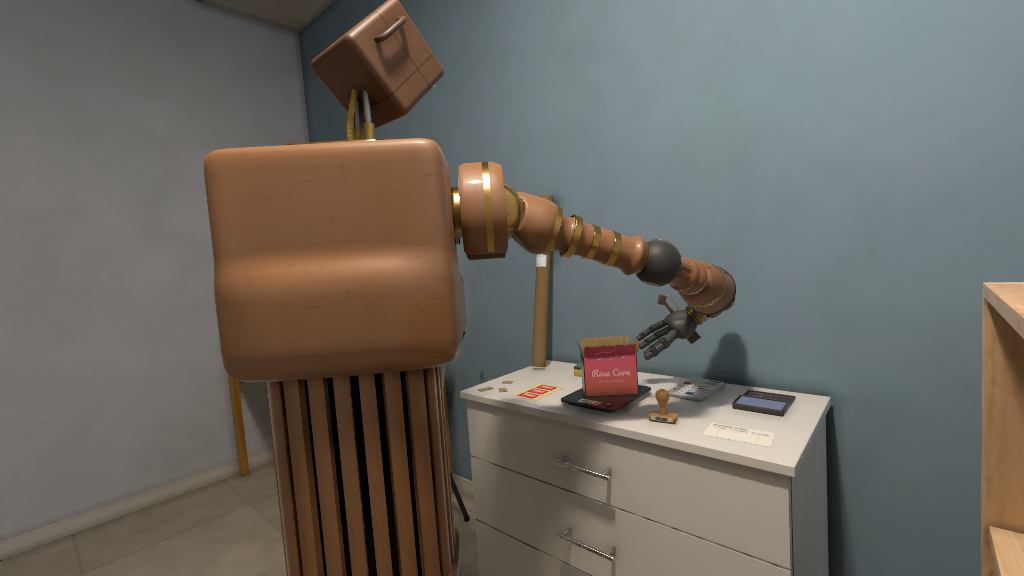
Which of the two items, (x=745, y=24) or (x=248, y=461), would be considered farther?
(x=248, y=461)

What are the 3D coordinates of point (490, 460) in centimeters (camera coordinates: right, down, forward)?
(-6.5, 52.0, 136.3)

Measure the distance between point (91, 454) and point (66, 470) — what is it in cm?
9.7

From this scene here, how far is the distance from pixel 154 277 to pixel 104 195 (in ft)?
1.41

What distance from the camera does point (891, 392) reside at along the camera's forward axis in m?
1.07

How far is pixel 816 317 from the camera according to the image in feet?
3.79

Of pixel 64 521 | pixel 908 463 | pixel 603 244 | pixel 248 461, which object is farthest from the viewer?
pixel 248 461

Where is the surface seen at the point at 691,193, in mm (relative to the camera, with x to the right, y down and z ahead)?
(529, -278, 1332)

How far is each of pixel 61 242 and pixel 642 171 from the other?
252.6 centimetres

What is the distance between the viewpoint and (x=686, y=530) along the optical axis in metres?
0.97

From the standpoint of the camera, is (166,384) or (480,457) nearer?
(480,457)

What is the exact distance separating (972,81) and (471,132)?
1.50m

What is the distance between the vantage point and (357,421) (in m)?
0.66

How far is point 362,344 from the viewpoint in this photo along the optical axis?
0.61 metres

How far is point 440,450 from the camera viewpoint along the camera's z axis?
69.9cm

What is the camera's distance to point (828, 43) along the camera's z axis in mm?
1084

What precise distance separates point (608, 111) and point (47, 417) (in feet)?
8.84

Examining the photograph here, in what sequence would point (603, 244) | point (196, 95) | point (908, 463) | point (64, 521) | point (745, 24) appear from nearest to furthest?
point (603, 244)
point (908, 463)
point (745, 24)
point (64, 521)
point (196, 95)

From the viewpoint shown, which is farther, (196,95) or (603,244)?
(196,95)

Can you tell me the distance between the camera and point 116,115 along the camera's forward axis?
2.18 metres

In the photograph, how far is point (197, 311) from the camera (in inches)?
95.51

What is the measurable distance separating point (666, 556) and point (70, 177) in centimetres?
280.9

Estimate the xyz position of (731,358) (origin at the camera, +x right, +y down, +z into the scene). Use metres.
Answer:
(0.633, 0.203, 1.304)
